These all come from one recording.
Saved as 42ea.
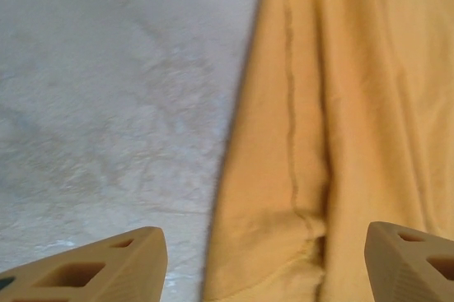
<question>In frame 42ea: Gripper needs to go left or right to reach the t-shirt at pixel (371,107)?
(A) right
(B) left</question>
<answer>A</answer>
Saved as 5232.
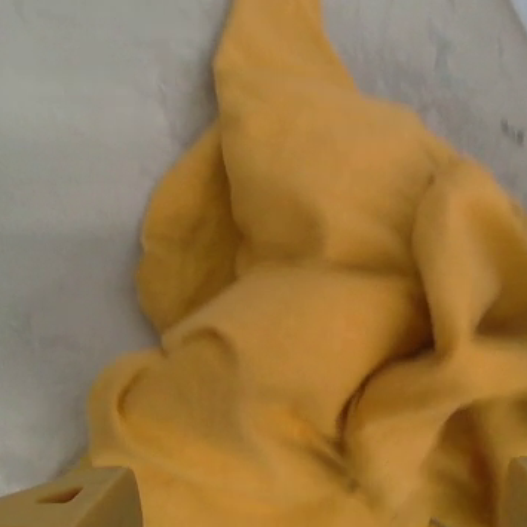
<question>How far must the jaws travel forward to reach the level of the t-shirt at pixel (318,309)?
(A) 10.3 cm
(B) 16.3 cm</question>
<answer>A</answer>
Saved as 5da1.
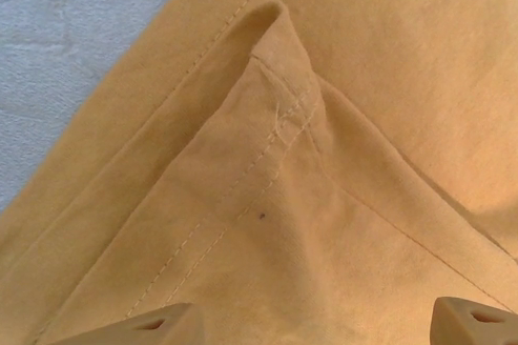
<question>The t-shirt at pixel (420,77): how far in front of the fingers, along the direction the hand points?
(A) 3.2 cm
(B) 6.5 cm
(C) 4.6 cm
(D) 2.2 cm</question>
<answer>B</answer>
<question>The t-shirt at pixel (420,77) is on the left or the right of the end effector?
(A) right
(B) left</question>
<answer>A</answer>
